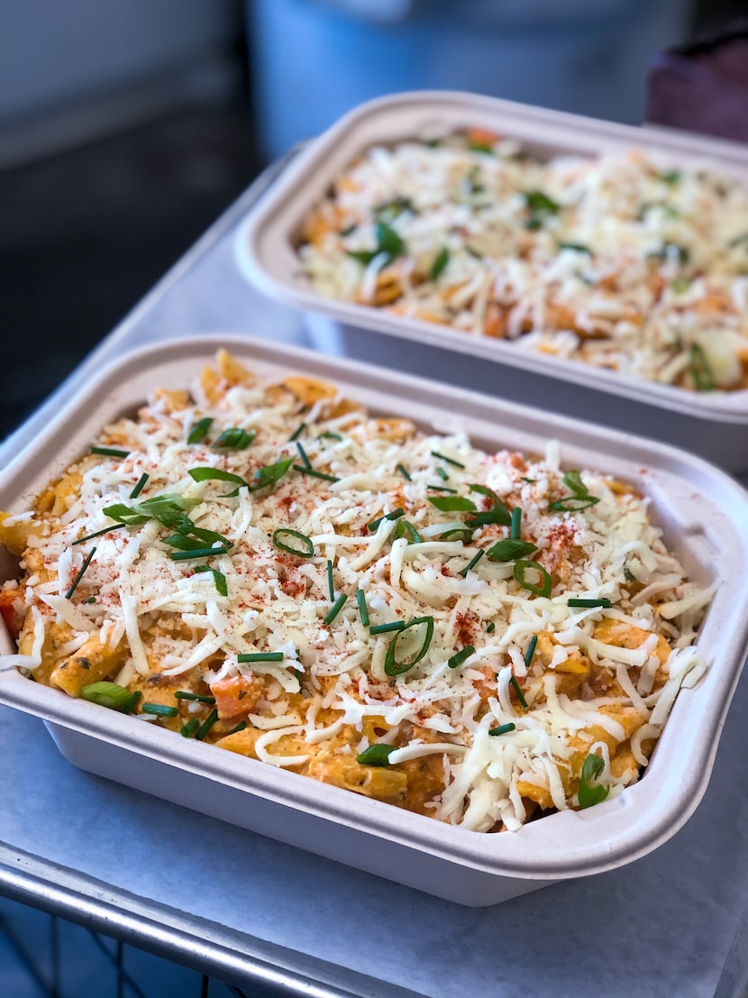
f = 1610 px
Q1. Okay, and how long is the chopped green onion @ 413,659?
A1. approximately 2.0 centimeters

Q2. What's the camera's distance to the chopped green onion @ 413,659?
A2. approximately 44.5 centimeters

